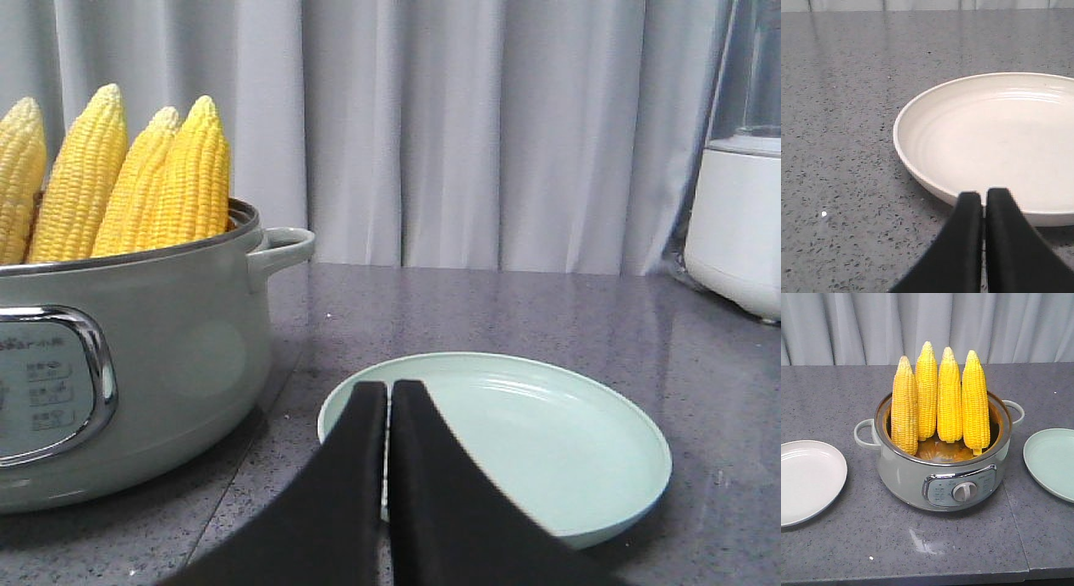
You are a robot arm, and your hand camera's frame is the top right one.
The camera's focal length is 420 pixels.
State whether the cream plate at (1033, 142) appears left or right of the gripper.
Right!
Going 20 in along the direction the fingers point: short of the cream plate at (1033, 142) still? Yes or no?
no
